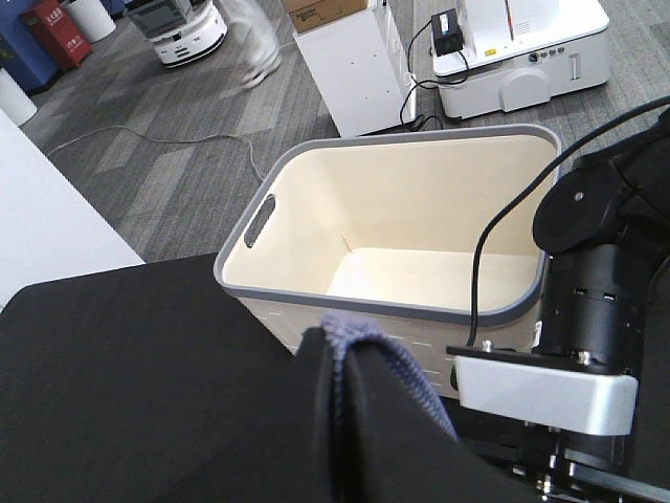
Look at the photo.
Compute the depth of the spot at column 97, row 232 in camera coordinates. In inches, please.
about 58.6 in
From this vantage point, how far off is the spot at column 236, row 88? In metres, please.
about 3.322 m
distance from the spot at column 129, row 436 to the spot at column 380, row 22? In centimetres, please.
about 180.1 cm
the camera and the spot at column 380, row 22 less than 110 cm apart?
no
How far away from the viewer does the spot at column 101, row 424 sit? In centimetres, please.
about 77.7 cm
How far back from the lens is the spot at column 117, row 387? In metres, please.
about 0.818 m
